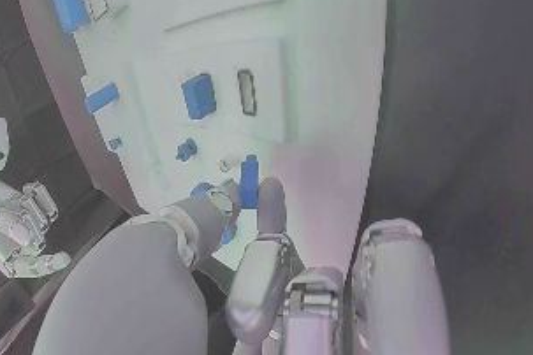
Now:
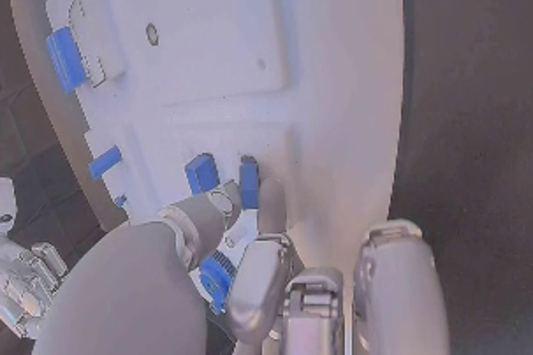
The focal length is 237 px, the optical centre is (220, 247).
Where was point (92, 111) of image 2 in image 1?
[90, 54]
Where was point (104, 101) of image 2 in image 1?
[103, 40]
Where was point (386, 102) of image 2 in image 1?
[372, 11]
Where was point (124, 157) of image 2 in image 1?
[120, 94]
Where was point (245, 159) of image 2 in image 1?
[240, 73]
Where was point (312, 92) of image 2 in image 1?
[305, 5]
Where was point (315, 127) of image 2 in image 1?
[308, 38]
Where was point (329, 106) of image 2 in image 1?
[321, 17]
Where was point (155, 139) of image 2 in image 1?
[153, 71]
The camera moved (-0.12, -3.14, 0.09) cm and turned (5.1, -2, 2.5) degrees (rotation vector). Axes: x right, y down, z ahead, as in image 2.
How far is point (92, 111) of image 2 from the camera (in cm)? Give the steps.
In image 1: (90, 54)
Lens distortion: too large to triangulate
Estimated depth ≈ 27.8 cm
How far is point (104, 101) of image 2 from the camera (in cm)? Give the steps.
In image 1: (103, 40)
Lens distortion: too large to triangulate
Estimated depth ≈ 23.7 cm
